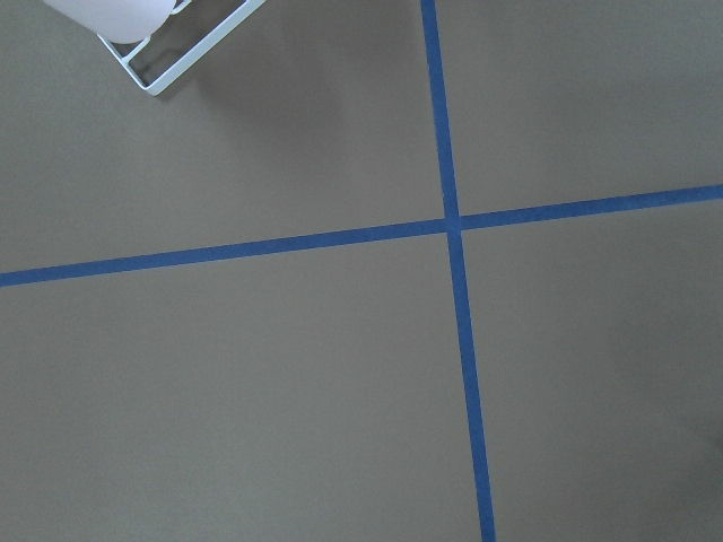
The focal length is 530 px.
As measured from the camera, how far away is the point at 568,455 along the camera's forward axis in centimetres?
36.8

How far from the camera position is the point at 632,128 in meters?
0.36

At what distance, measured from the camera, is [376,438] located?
1.242 feet

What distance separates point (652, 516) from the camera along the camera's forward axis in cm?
36.5

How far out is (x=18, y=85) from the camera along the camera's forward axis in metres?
0.39

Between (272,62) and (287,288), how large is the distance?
163 mm

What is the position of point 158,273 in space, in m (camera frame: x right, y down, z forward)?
(-0.150, 0.000, 0.388)

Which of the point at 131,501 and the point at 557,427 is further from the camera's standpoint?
the point at 131,501

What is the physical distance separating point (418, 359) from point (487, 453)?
0.269 feet

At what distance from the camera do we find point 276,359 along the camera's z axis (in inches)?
15.08

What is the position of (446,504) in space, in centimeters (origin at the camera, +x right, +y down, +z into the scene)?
(6.1, 16.5, 37.6)

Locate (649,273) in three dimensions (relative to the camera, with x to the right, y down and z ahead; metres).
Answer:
(0.197, 0.000, 0.361)

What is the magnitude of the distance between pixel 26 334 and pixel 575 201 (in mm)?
415

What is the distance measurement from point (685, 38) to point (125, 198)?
410mm

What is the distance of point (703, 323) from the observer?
35.9cm

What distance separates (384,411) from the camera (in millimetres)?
378

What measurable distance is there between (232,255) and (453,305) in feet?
0.54

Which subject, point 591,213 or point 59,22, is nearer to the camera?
point 591,213

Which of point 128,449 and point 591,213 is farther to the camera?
point 128,449

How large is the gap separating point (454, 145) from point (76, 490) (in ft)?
1.25

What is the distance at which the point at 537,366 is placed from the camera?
0.37 m
